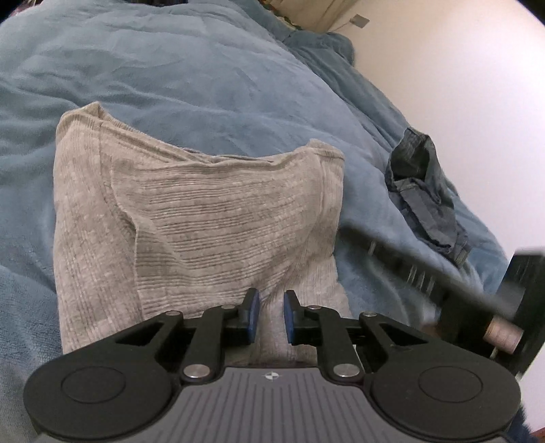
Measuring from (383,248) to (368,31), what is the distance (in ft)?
5.492

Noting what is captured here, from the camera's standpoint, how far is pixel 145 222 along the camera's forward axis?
132 millimetres

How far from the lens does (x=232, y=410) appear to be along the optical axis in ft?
0.151

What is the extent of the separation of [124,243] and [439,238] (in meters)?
0.456

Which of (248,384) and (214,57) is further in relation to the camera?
(214,57)

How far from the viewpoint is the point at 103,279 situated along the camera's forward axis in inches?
4.19

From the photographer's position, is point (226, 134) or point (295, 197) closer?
point (295, 197)

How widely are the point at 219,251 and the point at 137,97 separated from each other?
21.4cm

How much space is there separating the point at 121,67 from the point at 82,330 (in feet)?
1.052

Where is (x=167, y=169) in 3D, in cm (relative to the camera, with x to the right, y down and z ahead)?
(-7.2, -4.5, 15.7)

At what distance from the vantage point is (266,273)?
15.8 cm

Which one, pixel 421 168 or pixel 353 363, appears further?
pixel 421 168

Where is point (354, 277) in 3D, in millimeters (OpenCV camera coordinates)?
(71, 36, 213)

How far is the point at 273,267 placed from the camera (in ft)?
0.531

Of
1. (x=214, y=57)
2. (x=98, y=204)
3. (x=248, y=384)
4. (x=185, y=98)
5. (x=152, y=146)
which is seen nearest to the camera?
(x=248, y=384)

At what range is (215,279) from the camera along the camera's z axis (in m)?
0.141

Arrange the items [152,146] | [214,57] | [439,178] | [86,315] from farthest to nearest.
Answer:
1. [439,178]
2. [214,57]
3. [152,146]
4. [86,315]

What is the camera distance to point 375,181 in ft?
1.066

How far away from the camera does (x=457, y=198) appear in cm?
68.4

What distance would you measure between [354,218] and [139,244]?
206 millimetres

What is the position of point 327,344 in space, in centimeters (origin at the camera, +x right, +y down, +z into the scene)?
(1.7, 3.4, 7.4)

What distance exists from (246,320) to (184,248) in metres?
0.063

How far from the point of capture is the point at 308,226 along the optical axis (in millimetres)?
191
